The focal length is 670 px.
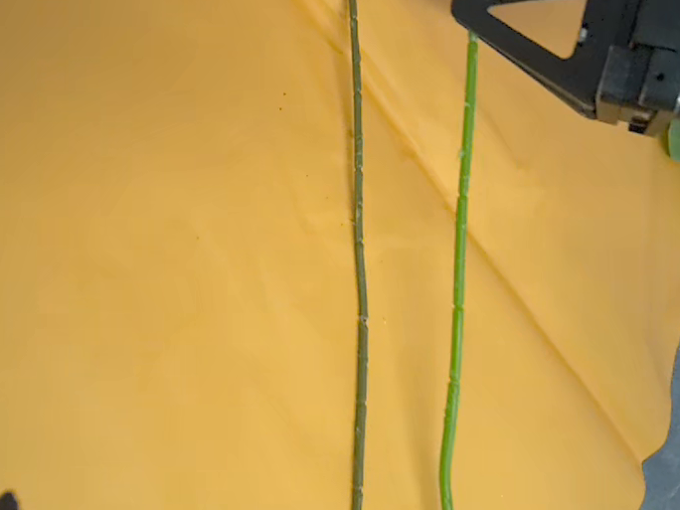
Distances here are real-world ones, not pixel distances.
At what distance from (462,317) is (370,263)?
6.9 cm

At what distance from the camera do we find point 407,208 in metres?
0.363

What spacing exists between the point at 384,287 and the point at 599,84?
145mm

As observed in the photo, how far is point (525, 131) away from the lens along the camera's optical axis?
43.1cm

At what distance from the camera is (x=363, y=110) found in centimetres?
34.7

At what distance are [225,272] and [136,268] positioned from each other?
0.039m

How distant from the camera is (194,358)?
283 mm

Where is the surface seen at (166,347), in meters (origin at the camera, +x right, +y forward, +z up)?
(-0.070, 0.276, -0.033)

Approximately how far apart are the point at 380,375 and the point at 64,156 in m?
0.179

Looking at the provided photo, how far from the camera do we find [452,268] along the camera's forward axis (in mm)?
380

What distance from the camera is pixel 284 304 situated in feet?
1.023

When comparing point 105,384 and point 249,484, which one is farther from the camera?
point 249,484

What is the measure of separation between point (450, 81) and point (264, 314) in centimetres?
17.9

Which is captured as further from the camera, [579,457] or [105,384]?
[579,457]

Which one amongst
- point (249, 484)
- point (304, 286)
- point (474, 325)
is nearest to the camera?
point (249, 484)

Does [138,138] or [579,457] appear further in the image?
[579,457]

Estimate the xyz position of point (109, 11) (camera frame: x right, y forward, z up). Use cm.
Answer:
(-9.5, 26.7, 9.5)

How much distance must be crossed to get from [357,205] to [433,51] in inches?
4.38

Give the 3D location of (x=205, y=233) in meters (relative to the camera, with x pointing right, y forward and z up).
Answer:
(-0.058, 0.289, 0.010)

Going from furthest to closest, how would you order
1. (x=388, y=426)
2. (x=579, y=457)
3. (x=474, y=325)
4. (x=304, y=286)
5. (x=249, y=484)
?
(x=579, y=457)
(x=474, y=325)
(x=388, y=426)
(x=304, y=286)
(x=249, y=484)

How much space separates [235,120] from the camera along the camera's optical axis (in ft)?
0.985

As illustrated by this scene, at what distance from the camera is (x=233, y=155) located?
29.9 centimetres

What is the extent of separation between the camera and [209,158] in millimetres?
291
